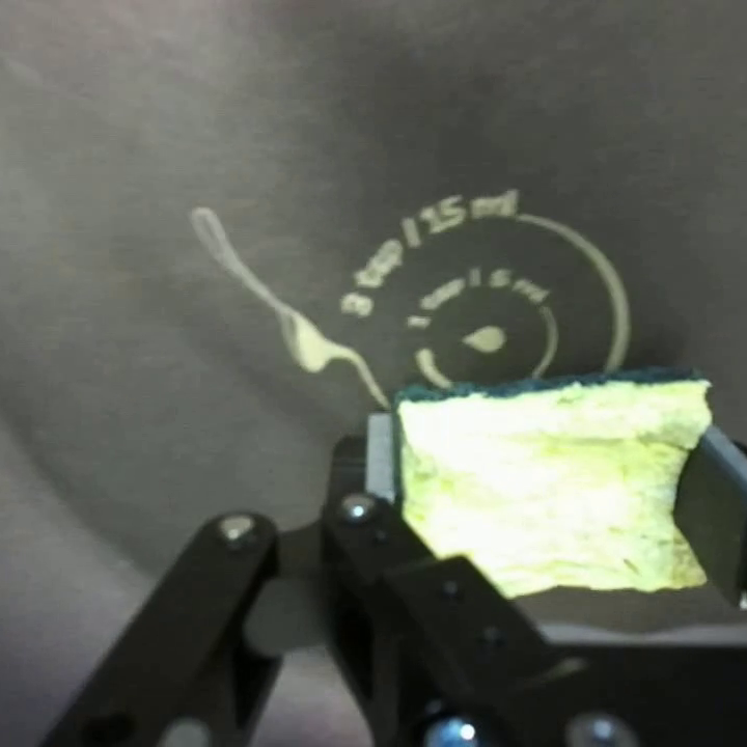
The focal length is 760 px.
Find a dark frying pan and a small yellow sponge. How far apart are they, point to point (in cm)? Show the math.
Dark frying pan: pixel (130, 224), depth ≈ 15.5 cm
Small yellow sponge: pixel (541, 463), depth ≈ 15.6 cm
Gap across the image ≈ 9.7 cm
Depth gap = 15.6 - 15.5 = 0.1 cm
Distance = sqrt(gap across the image^2 + depth gap^2) = sqrt(9.7^2 + 0.1^2) = 9.7 cm
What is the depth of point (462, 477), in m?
0.156
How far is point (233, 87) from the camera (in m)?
0.140
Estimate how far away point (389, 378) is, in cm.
17.2
